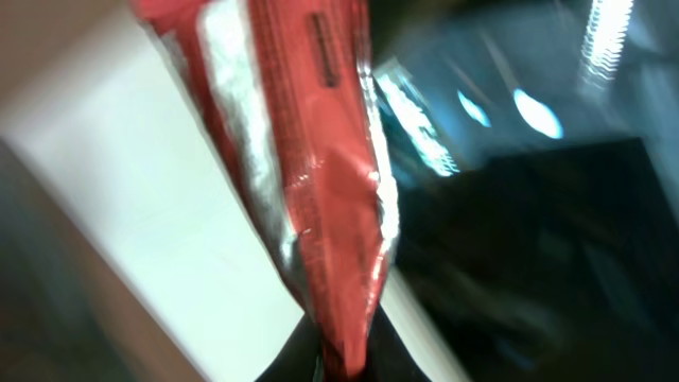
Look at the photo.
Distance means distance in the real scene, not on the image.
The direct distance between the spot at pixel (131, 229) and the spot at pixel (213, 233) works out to 0.143 m.
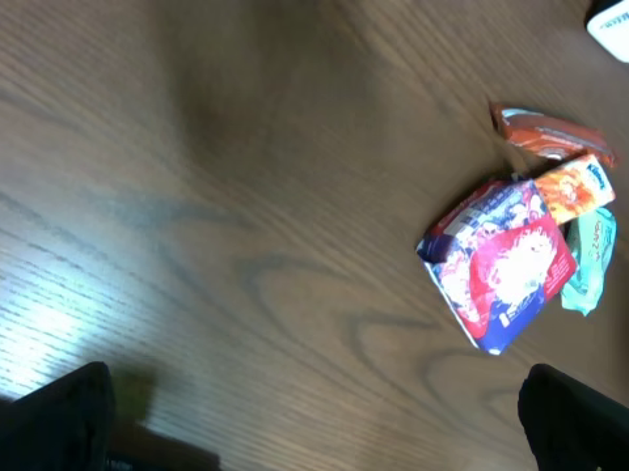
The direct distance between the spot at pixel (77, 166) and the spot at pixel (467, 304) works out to 0.332 m.
